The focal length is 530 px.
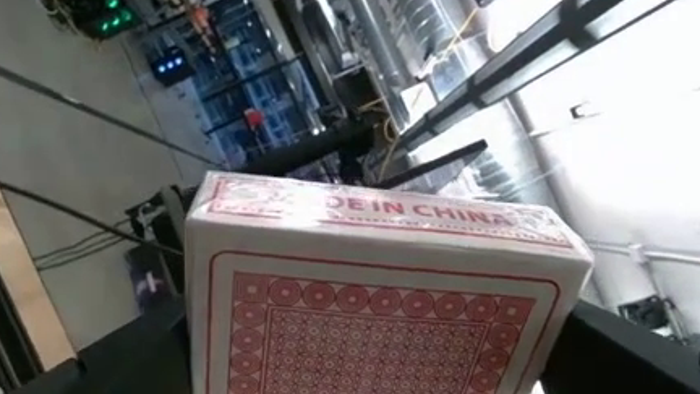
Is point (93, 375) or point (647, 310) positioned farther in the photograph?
point (647, 310)

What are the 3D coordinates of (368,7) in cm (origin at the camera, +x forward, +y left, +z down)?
(516.6, -17.1, -183.6)

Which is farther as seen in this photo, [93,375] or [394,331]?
[394,331]

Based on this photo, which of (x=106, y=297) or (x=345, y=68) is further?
(x=345, y=68)

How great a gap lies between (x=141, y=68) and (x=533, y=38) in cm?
408.3

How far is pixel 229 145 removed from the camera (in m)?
5.47

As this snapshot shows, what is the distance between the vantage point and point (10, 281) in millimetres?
593

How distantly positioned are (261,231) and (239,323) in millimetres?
18

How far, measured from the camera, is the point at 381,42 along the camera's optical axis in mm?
5183

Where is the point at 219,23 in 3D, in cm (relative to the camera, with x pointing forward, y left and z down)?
(529.1, 132.7, -175.4)

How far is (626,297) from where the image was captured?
4.07m

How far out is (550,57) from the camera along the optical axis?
241.5cm

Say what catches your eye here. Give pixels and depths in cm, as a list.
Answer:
- red-backed boxed card deck (370, 342): 9.0 cm

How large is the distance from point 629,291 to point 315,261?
177.02 inches

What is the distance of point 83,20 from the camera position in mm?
4242

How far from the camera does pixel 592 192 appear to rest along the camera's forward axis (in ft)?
13.31

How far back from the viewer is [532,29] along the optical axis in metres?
2.47

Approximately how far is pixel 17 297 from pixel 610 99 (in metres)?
3.72
